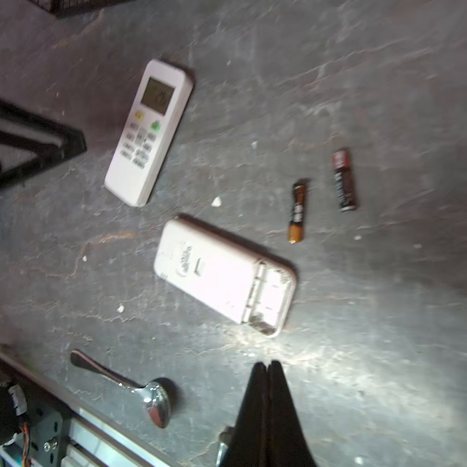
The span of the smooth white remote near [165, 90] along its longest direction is 13 cm.
